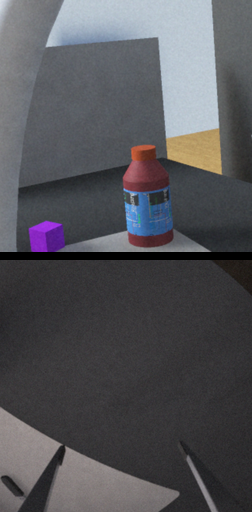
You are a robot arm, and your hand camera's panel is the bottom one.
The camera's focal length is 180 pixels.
Compared with pixel <26, 444>, is pixel <201, 283> closer to the camera?
Yep
What's the camera depth reading for the USB stick seen at <13, 487>?
Estimated at 0.185 meters.
Depth-wise, which is further back, pixel <93, 303> or pixel <171, 480>?
Pixel <171, 480>, I'd say.
